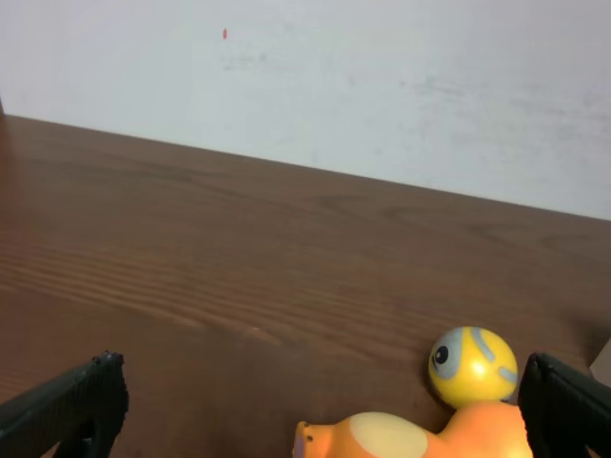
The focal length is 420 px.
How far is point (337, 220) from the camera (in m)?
0.499
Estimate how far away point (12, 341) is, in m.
0.293
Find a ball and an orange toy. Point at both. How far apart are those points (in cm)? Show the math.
Ball: at (471, 361), depth ≈ 26.4 cm
Orange toy: at (485, 433), depth ≈ 21.3 cm
Gap in the image plane ≈ 2.4 cm
Depth gap = 26.4 − 21.3 = 5.1 cm
Straight-line distance = √(gap in the image plane² + depth gap²) = √(2.4² + 5.1²) = 5.6 cm
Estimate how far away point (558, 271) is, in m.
0.467
